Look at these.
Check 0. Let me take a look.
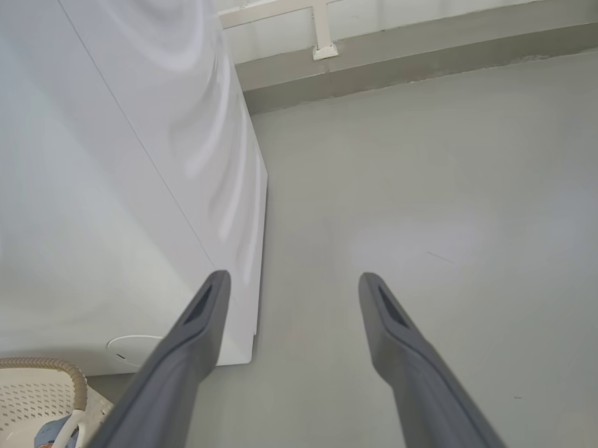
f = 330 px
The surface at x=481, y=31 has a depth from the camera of 667 mm.
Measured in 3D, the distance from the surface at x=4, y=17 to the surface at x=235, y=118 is 300 mm.
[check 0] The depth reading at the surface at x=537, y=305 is 353 mm.
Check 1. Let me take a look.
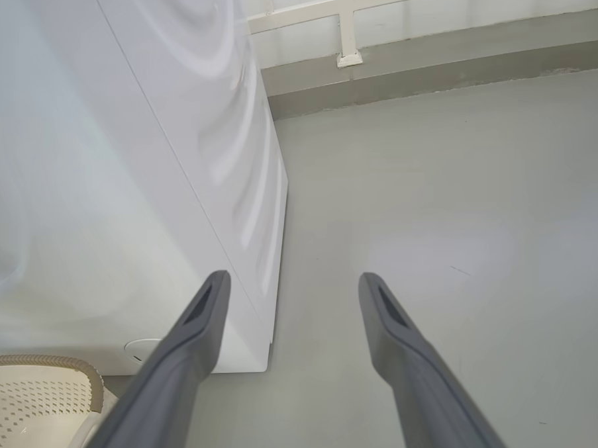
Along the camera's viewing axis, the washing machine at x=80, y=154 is 151 mm out.
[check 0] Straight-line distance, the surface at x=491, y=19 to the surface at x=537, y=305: 639 mm.
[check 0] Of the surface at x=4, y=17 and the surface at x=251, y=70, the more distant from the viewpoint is the surface at x=251, y=70.
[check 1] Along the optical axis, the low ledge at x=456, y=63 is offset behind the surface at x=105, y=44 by 495 mm.
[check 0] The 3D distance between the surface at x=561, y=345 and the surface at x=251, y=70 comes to 725 mm.
